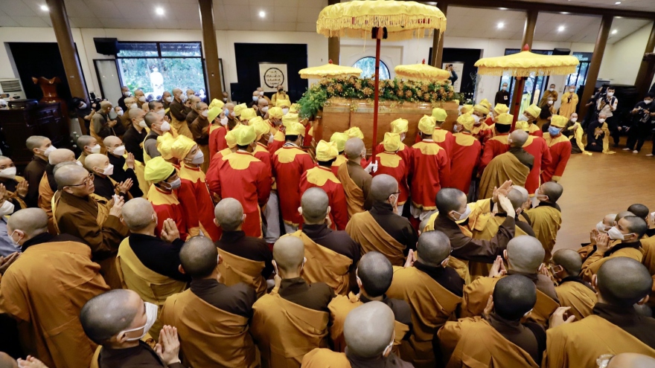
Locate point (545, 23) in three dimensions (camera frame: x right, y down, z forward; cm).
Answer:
(910, -672, 1344)

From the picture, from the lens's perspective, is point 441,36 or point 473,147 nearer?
point 473,147

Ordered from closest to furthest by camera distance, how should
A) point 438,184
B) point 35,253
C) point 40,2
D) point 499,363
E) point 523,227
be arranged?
1. point 499,363
2. point 35,253
3. point 523,227
4. point 438,184
5. point 40,2

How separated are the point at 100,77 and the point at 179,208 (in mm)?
11806

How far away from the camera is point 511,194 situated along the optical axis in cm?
281

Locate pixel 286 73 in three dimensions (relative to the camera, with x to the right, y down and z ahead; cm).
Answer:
(-163, -445, 1290)

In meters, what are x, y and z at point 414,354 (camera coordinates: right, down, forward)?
(0.63, 1.24, 2.34)

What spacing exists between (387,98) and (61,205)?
14.4 ft

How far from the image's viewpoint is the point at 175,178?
3.01 meters

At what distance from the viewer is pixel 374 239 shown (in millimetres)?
2766

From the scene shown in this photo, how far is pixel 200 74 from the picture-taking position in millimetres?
12539

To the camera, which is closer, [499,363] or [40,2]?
[499,363]

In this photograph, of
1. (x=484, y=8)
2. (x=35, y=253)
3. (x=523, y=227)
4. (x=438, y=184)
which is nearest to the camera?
(x=35, y=253)

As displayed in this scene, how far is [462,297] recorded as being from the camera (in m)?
2.18

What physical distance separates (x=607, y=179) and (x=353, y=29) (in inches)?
290

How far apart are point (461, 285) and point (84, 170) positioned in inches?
124

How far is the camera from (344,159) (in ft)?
14.1

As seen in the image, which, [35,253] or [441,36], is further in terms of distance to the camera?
[441,36]

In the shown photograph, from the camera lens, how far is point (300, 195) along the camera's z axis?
413 cm

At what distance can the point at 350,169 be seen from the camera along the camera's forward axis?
3738 millimetres

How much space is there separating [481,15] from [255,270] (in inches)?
551

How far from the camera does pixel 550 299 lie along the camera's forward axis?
2074mm

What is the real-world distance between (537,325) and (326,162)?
2.48 metres
